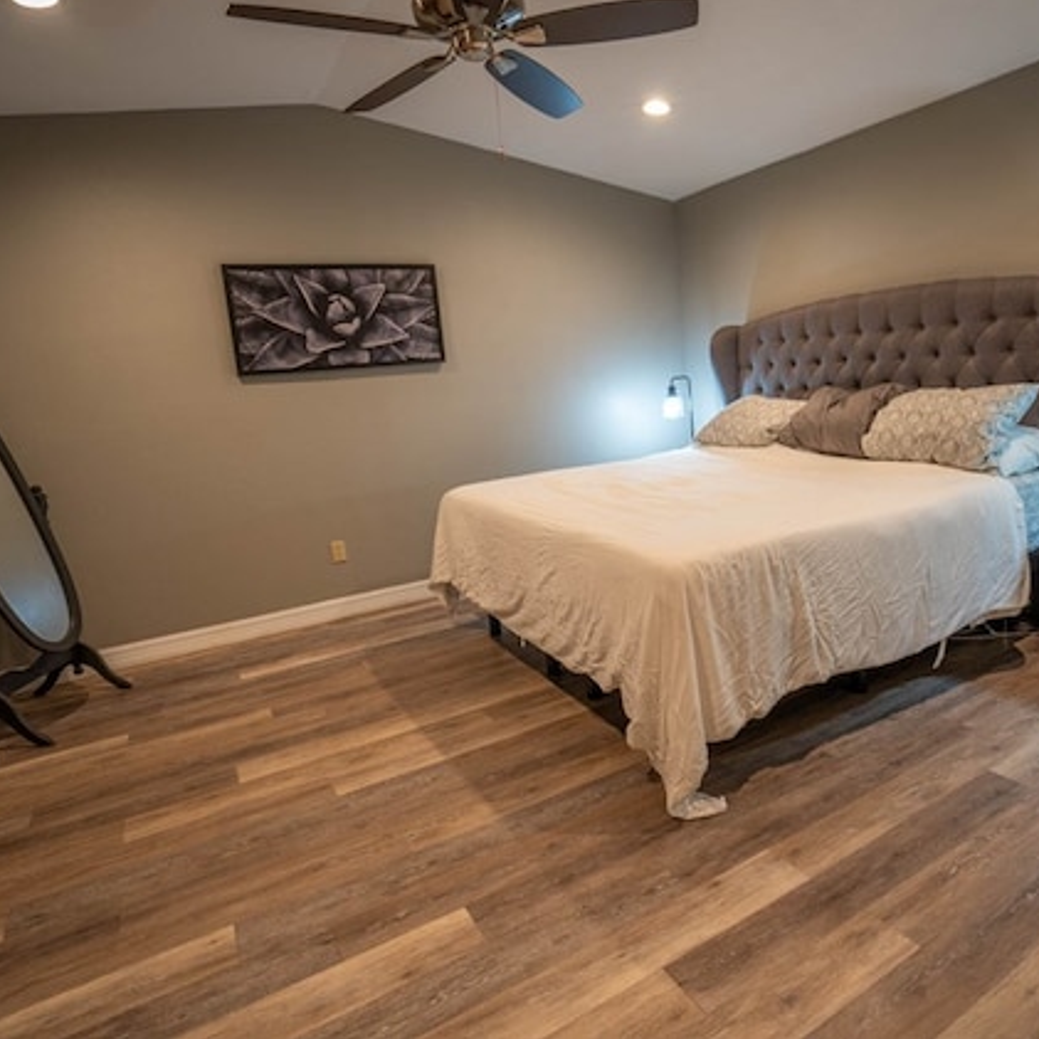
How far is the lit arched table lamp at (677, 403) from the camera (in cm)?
478.5
